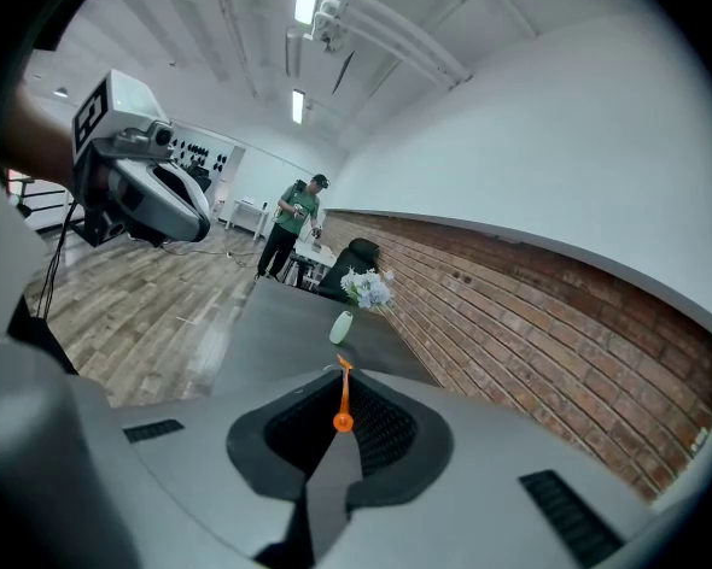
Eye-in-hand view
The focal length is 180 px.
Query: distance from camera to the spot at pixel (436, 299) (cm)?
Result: 89.0 cm
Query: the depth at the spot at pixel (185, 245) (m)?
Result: 2.043 m
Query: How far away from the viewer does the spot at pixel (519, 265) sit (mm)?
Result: 569 mm
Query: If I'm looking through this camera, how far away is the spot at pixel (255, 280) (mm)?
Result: 2301 mm
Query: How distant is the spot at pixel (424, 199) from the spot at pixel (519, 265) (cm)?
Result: 65.8 cm
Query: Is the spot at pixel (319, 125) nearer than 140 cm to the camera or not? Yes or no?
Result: No
